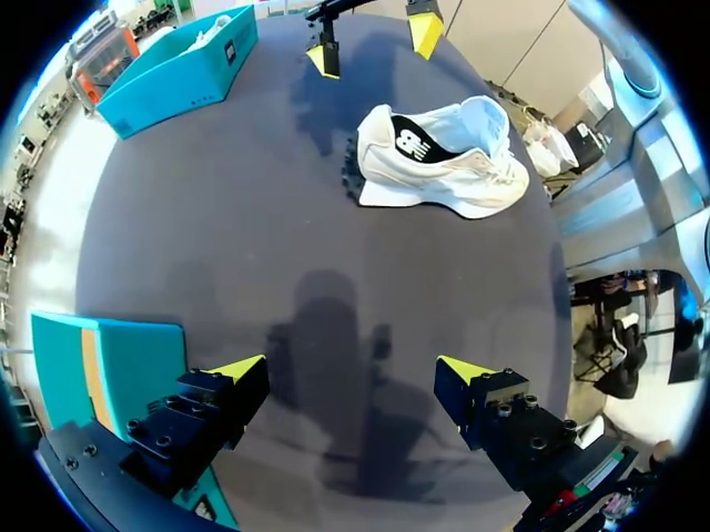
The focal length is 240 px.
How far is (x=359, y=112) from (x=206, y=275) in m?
0.341

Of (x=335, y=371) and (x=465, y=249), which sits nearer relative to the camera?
(x=335, y=371)

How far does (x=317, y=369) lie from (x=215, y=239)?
0.202m

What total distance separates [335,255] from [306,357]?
4.80 inches

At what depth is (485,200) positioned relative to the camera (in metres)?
0.265

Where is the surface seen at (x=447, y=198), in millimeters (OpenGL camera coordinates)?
(120, 92, -273)

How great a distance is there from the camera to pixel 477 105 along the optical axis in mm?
180

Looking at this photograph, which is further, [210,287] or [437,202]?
[437,202]

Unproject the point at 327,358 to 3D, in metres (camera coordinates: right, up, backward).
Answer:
(-0.028, -0.098, -0.249)

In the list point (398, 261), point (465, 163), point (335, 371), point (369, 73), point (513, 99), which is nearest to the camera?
point (465, 163)

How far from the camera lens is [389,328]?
0.864 feet

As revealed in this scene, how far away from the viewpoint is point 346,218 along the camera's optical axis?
0.933 feet

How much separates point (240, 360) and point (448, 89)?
64.3 cm

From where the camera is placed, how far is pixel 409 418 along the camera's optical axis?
243 millimetres

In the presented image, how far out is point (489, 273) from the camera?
0.294m

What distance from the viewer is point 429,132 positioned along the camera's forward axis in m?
0.247

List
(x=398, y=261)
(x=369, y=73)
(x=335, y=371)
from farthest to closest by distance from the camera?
(x=369, y=73), (x=398, y=261), (x=335, y=371)

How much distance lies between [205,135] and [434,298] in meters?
0.439

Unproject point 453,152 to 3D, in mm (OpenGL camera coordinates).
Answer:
(143, 169, -283)

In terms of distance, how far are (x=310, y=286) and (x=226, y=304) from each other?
104mm

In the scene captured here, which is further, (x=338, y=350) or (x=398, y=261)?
(x=398, y=261)

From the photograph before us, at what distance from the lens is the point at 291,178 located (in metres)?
0.288

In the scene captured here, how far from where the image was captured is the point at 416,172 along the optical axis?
0.220 metres
